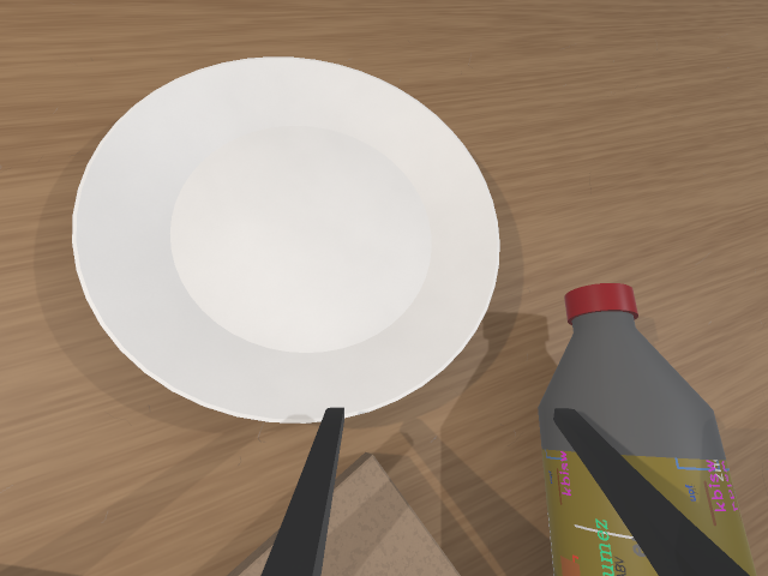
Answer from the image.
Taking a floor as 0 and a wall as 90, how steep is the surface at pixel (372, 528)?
0°.

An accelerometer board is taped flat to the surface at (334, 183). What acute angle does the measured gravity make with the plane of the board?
90°.

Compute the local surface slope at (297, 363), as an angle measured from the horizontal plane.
32°.

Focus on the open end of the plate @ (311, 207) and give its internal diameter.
0.192 metres.

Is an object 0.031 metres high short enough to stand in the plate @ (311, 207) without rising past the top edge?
No.

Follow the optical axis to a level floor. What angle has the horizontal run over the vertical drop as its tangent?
24°.

